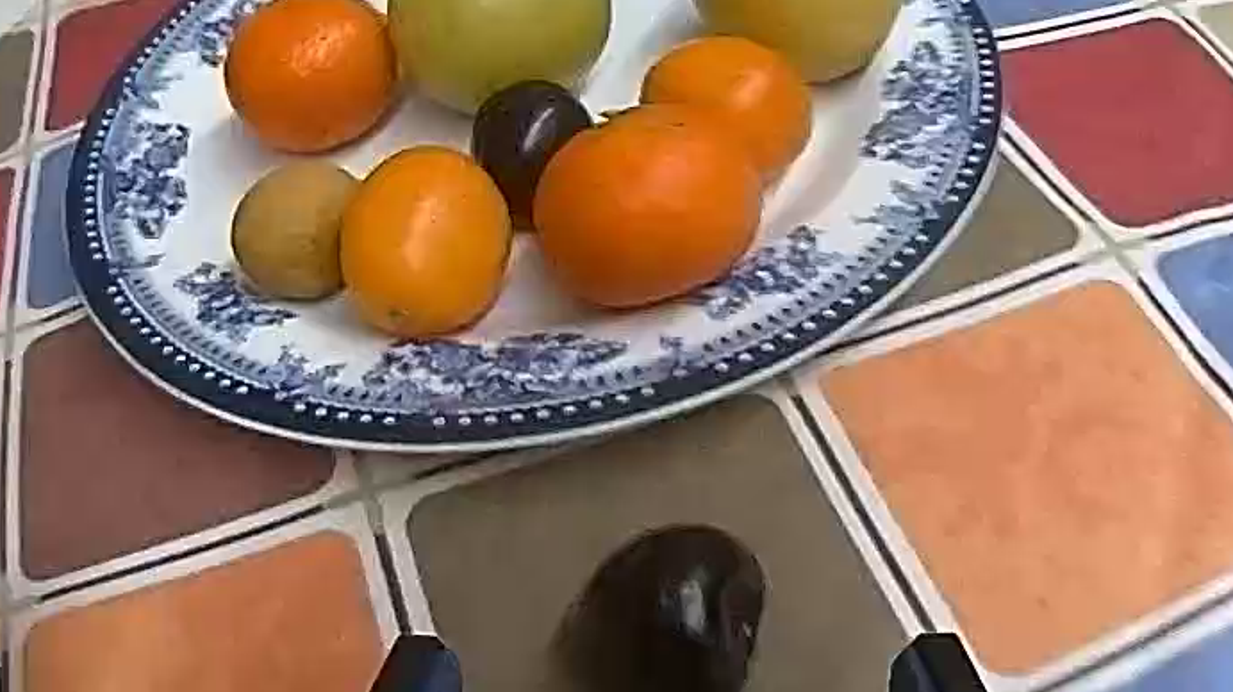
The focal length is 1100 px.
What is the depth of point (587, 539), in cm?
17.9
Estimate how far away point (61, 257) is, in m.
0.235
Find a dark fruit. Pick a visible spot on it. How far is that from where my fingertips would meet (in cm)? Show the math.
Where the fingertips would meet: at (685, 670), depth ≈ 12.9 cm
Dark fruit: at (662, 623), depth ≈ 14.7 cm
Forward = object depth − fingertip depth = 14.7 − 12.9 = 1.8 cm
Right of the fingertips ≈ -0.3 cm
Down from the fingertips ≈ -0.2 cm
Straight-line distance = √(forward² + right² + down²) = √(1.8² + (-0.3)² + (-0.2)²) = 1.8 cm
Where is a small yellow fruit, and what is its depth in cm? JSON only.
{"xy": [286, 229], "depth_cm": 20.0}
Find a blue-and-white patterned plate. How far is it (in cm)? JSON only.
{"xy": [901, 148], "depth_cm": 21.9}
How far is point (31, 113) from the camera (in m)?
0.278
